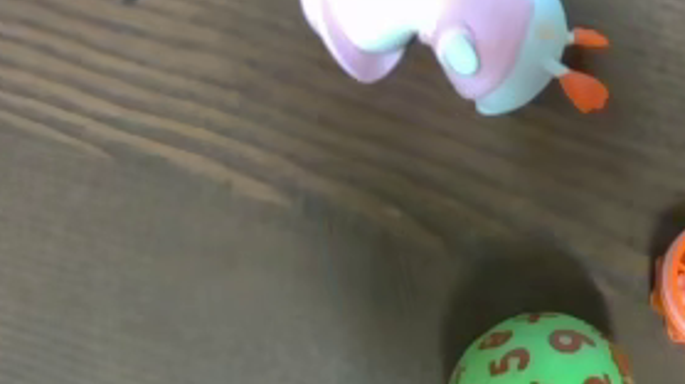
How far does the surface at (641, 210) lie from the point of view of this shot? 31.7 cm
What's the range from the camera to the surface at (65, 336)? 31.4 cm
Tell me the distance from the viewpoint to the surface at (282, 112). 34.0 cm
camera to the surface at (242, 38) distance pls 35.1 cm
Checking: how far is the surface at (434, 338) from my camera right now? 30.5 cm
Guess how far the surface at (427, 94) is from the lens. 33.9 cm
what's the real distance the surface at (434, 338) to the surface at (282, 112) 11.1 cm
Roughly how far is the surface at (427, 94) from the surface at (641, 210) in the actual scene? 10.1 cm
